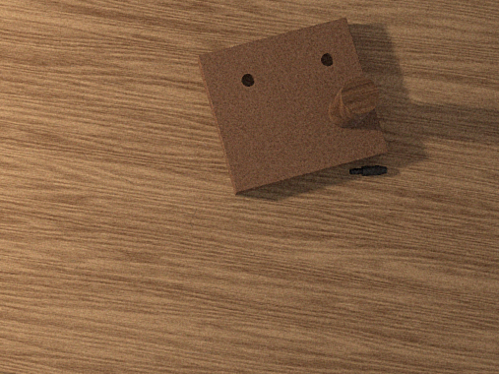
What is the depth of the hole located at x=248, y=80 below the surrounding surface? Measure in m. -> 0.010
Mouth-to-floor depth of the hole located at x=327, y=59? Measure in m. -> 0.008
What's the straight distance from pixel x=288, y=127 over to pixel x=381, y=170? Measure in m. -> 0.091
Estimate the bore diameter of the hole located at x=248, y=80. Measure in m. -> 0.012
